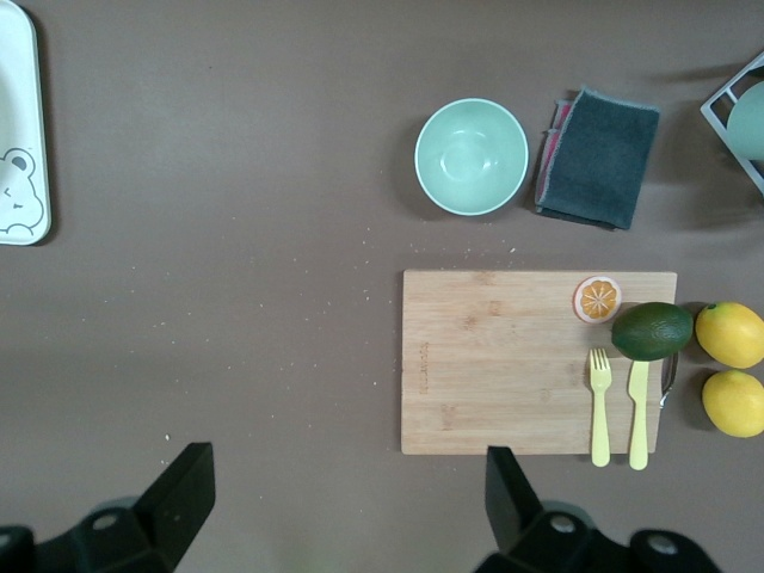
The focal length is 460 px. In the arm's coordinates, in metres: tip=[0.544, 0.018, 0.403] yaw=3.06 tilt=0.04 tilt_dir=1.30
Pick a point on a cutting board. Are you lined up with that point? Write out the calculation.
Cutting board: at (497, 343)
Where the gripper would land: (375, 284)
Offset right in the image ≈ 0.147 m
Offset up in the image ≈ -0.071 m
Image right, in the arm's axes = (cos(yaw), sin(yaw)) = (cos(3.06), sin(3.06)) = (-0.997, 0.082)
Image up, in the arm's axes = (-sin(yaw), cos(yaw)) = (-0.082, -0.997)
Move = offset right × image right + offset up × image up = 0.147 × (-0.997, 0.082) + (-0.071) × (-0.082, -0.997) = (-0.141, 0.083) m
Target = tip + move = (0.544, 0.018) + (-0.141, 0.083) = (0.403, 0.101) m
Length of the move = √((-0.141)² + 0.083²) = 0.164 m
Lined up (within 0.02 m)? 0.164 ≥ 0.02, so no
